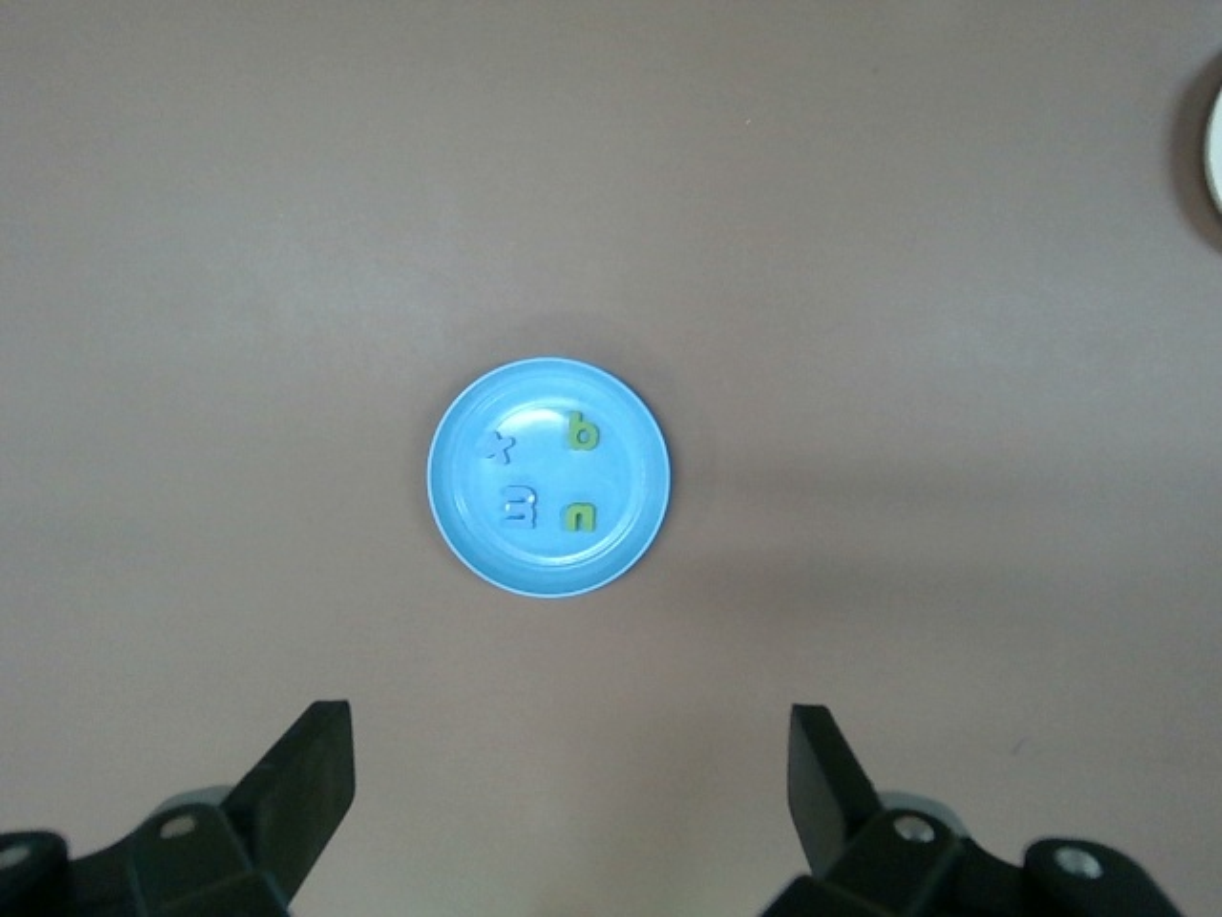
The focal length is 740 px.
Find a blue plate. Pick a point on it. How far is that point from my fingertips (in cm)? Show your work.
Where the fingertips would meet: pixel (570, 746), depth ≈ 16.4 cm
Blue plate: pixel (548, 467), depth ≈ 62.9 cm
Forward = object depth − fingertip depth = 62.9 − 16.4 = 46.5 cm
Right of the fingertips ≈ -4.7 cm
Down from the fingertips ≈ -6.2 cm
Distance = √(forward² + right² + down²) = √(46.5² + (-4.7)² + (-6.2)²) = 47.1 cm
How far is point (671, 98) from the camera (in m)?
0.60
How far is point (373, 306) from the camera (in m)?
0.62
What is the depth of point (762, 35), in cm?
59.4
